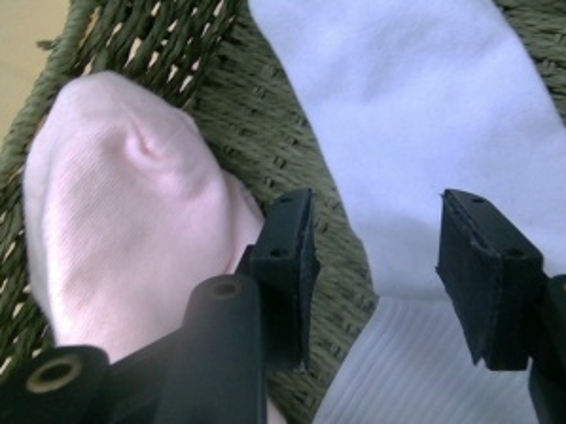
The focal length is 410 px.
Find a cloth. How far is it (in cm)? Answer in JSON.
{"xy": [142, 220], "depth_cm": 12.7}
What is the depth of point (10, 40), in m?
0.194
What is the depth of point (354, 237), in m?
0.157
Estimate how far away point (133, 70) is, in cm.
15.0
